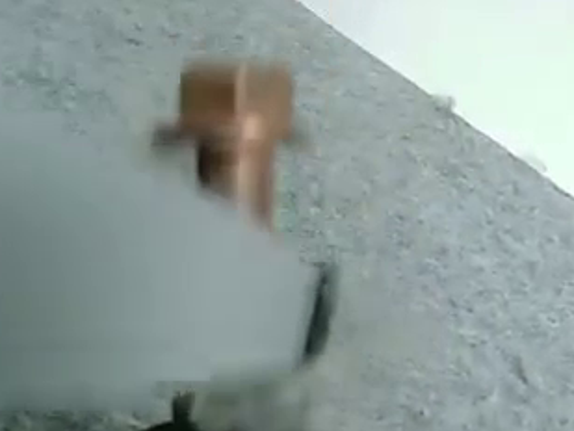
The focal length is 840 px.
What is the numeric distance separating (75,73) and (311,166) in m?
0.110

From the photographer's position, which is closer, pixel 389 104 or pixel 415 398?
pixel 415 398

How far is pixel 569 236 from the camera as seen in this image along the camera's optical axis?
41.5 centimetres

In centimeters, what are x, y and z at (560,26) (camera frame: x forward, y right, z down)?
(44.1, 14.0, -9.6)

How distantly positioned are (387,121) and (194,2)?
4.99 inches

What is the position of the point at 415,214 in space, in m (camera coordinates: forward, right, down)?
(0.381, 0.058, 0.000)

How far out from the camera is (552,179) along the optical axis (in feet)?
1.504

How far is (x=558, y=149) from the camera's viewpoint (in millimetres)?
453

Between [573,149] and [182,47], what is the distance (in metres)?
0.210

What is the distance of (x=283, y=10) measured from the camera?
0.508 metres

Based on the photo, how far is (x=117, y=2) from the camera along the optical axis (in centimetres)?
44.0

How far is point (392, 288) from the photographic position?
0.329 m

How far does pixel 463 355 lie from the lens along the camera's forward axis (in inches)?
12.27

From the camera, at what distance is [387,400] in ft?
0.910

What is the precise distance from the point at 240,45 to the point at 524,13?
150 mm

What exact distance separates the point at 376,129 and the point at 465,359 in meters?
0.157

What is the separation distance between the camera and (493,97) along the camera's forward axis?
469mm

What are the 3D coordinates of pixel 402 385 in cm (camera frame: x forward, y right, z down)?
(28.6, 4.0, 5.9)

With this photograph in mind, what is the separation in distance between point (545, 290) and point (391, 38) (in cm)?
19.6
